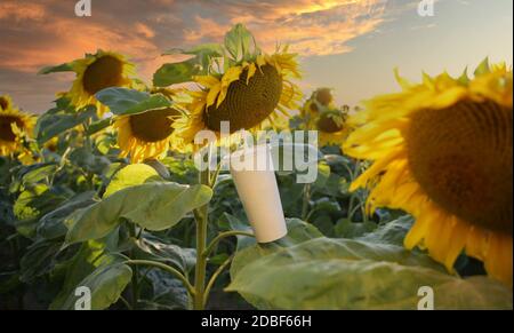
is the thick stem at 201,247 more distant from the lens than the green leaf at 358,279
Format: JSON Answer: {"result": true}
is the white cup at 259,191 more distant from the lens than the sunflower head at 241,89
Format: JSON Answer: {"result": false}
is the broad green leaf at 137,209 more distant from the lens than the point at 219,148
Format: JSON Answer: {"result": false}
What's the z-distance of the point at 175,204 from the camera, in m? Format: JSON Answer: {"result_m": 1.499}
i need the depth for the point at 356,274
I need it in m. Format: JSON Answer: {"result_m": 1.120}
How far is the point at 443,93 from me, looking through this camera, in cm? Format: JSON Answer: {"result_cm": 109.3}
